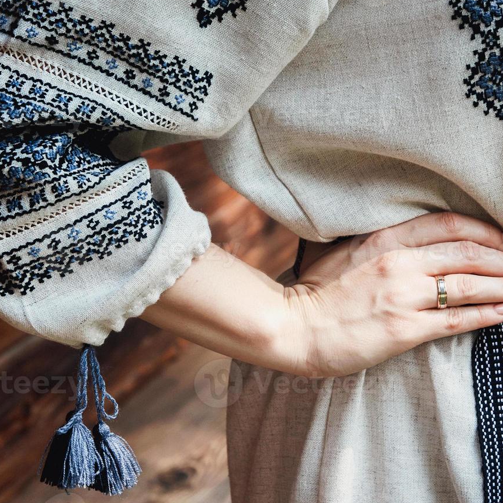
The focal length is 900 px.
Between the surface at <7, 208> and the surface at <294, 351>, the lens is nearest to the surface at <7, 208>.
The estimated distance from the surface at <7, 208> to the tassel at <110, 443> is 0.19 meters.
The real-world distance between the surface at <370, 254> and the blue and black tassel at <88, 446> is approximately 0.25 meters.
Measured from the camera, the blue and black tassel at <88, 446> is 0.64 meters away.
The range from the camera to the tassel at <110, 443> is 0.65 meters.
The straight-line distance between the surface at <294, 351> and the surface at <357, 166> is 0.14 meters.
The estimated depth of the surface at <357, 166> from the camera is 0.64 meters.
